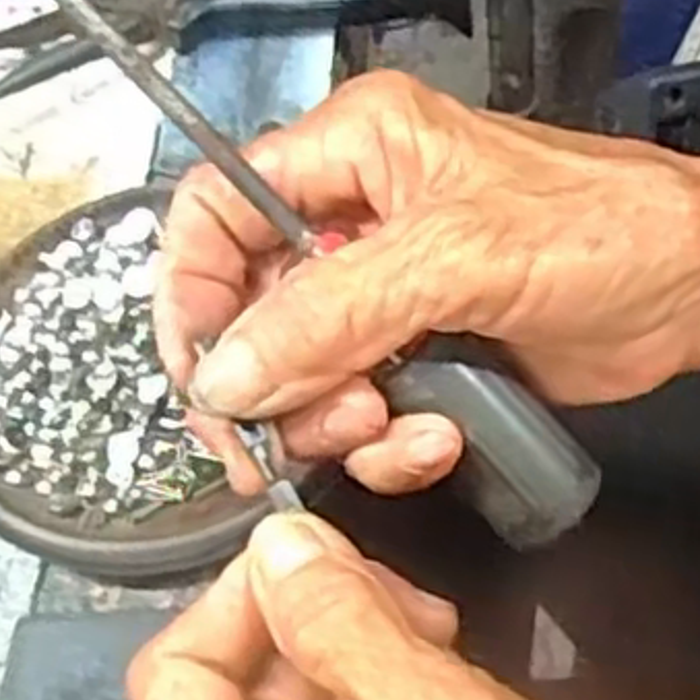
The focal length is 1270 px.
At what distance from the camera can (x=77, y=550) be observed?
0.983ft

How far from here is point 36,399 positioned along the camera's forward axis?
0.33m

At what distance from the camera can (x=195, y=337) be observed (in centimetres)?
25.2

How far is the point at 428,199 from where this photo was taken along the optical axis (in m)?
0.24

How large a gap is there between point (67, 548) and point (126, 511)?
0.02m

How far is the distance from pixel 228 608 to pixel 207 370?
44mm

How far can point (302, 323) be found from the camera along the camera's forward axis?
0.23 metres

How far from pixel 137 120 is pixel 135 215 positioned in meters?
0.05

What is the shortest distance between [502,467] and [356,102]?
0.08 metres

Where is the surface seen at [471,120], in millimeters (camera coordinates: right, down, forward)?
(24, -44, 245)

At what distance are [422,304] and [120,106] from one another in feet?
0.66

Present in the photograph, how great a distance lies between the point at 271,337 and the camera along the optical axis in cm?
23.8

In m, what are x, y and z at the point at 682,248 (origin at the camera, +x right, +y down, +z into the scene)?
(0.062, -0.019, 0.234)

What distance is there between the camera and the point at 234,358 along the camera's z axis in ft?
0.79

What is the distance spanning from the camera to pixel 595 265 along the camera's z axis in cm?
22.9

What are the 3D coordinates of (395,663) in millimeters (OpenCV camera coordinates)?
(8, 52, 211)

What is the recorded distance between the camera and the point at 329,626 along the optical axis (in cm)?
22.0
